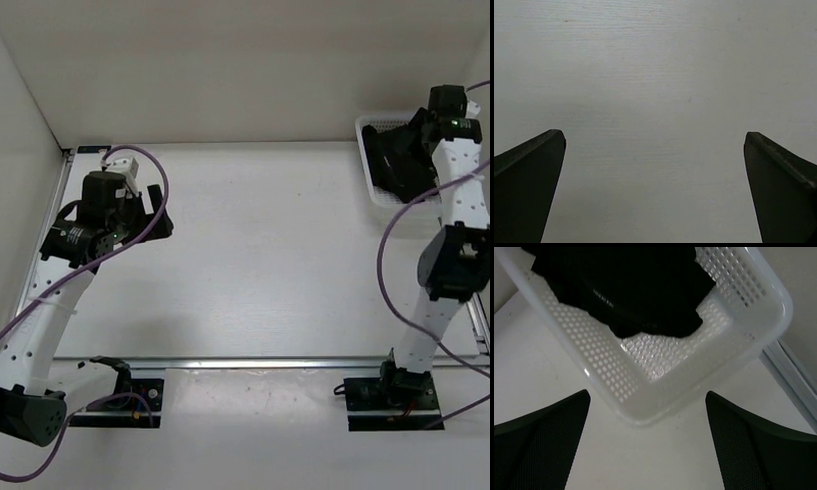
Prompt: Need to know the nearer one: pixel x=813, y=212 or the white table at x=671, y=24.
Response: pixel x=813, y=212

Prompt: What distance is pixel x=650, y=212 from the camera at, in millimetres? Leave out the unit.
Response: 414

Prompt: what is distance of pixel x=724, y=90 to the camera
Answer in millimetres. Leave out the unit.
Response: 414

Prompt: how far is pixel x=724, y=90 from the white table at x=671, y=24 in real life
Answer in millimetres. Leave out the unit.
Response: 107

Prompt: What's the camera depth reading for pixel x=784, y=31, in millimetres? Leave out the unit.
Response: 422

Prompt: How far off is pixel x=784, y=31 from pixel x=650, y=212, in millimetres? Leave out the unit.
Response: 292

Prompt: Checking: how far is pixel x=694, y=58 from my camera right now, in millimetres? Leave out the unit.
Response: 401

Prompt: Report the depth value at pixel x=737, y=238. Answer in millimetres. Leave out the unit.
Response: 445

